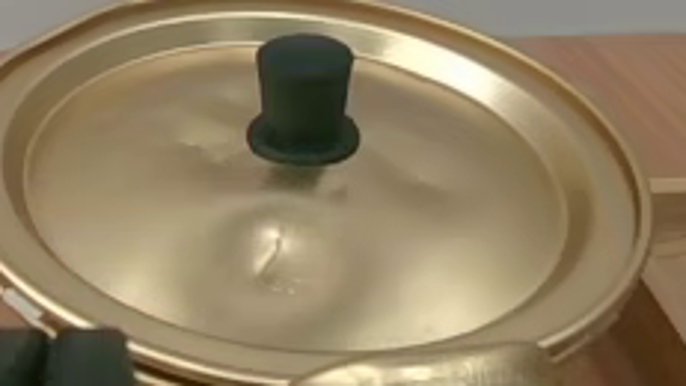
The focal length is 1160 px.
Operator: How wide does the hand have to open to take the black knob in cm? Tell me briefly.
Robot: Approximately 2.0 centimetres.
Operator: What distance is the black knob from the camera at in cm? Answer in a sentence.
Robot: It's about 27.8 centimetres away.
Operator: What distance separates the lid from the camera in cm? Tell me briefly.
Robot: Maybe 27.5 centimetres.
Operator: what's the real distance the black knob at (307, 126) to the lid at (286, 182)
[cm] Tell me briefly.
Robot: Somewhere around 1.4 centimetres.
